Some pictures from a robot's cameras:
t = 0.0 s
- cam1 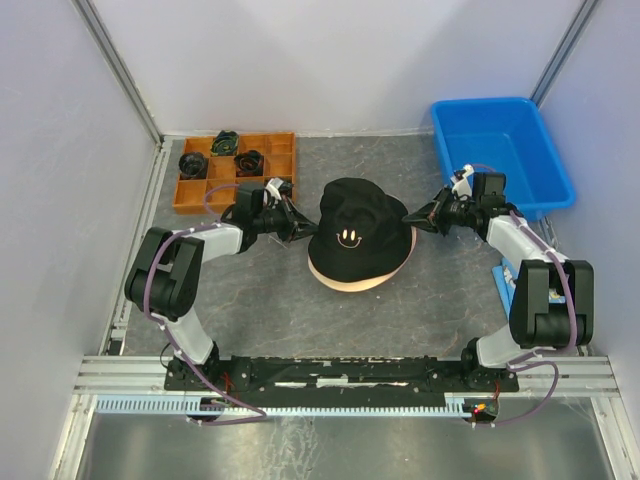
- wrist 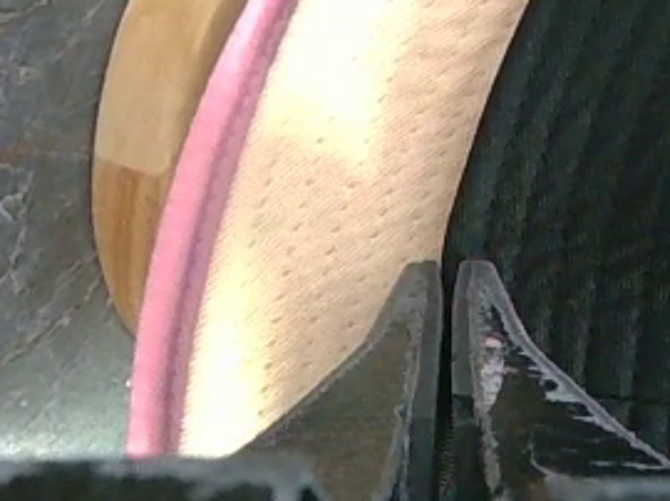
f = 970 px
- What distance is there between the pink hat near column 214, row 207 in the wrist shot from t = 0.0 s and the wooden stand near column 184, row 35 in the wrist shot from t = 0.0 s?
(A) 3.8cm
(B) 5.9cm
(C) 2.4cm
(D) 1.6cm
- B
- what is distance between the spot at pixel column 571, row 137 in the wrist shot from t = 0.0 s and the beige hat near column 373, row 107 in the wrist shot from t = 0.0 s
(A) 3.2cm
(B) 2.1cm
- A
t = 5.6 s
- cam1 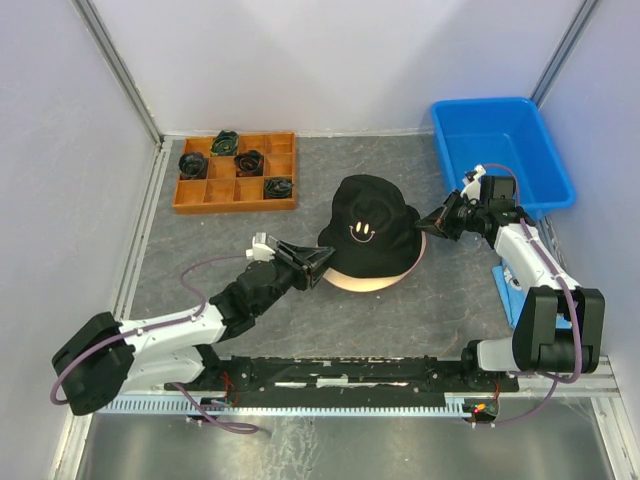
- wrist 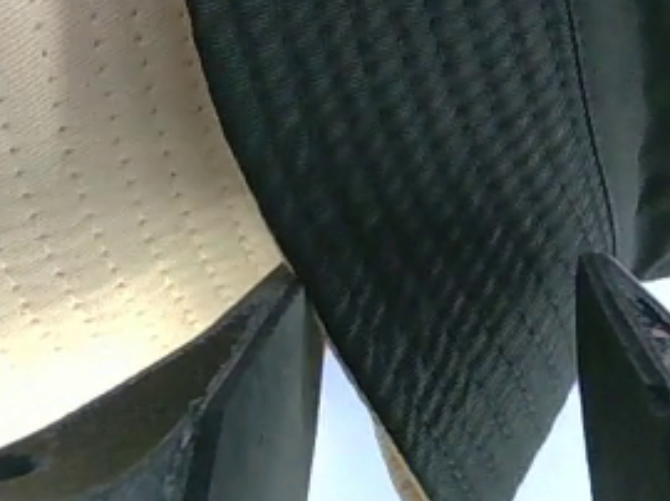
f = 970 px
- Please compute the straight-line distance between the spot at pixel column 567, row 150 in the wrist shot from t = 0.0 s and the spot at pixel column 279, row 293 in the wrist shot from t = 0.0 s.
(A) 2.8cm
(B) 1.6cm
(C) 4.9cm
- C
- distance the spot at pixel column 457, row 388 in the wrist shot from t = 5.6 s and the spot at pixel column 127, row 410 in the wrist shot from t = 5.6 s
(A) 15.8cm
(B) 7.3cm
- B
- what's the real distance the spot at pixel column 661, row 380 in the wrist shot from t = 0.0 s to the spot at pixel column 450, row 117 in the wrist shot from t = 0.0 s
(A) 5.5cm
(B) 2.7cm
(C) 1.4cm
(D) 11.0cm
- A
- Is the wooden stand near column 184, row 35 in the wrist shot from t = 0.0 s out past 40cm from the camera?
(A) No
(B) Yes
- A
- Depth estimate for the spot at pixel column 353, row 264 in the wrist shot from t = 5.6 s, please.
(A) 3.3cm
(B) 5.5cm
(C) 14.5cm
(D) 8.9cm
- C
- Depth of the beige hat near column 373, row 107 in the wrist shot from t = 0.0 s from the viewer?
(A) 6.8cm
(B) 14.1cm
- B
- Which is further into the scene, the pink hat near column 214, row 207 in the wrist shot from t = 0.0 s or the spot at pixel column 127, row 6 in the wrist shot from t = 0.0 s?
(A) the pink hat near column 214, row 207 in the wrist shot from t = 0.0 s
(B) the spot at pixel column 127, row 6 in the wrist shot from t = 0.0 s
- B
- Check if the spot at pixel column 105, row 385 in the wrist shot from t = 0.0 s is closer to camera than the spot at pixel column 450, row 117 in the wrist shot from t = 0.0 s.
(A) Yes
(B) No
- B
